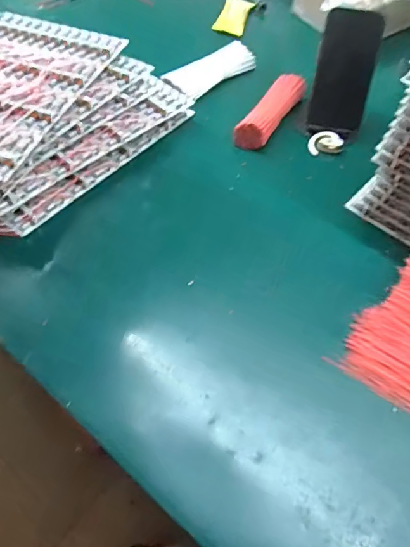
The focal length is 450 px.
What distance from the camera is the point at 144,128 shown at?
1.879 ft

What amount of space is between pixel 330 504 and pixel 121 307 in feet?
0.848

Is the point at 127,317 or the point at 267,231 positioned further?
the point at 267,231

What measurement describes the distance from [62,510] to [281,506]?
797 mm

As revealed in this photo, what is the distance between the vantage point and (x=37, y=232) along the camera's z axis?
50.6 centimetres

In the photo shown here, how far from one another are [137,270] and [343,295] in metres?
0.220

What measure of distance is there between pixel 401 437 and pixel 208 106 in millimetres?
486

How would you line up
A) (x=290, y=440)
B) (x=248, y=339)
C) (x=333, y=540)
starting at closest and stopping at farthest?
1. (x=333, y=540)
2. (x=290, y=440)
3. (x=248, y=339)

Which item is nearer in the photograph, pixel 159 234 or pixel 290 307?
pixel 290 307

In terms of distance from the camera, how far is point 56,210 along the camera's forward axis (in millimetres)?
521

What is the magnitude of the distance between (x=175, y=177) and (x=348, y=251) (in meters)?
0.227

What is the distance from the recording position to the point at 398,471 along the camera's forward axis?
1.229 ft

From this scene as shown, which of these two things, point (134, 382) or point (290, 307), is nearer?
point (134, 382)

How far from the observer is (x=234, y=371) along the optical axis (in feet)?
1.381

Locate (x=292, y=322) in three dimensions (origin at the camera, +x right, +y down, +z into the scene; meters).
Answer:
(0.088, 0.049, 0.451)

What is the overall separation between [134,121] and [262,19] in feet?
1.272

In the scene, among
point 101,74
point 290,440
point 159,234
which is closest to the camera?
point 290,440

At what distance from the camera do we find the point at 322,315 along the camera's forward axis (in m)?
0.454

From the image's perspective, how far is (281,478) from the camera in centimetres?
36.9

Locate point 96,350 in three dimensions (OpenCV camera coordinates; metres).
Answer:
(-0.104, 0.074, 0.431)

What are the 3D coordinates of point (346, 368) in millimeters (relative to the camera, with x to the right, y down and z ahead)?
(134, 90, 425)

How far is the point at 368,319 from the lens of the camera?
0.449 m

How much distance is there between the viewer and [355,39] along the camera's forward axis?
566 millimetres
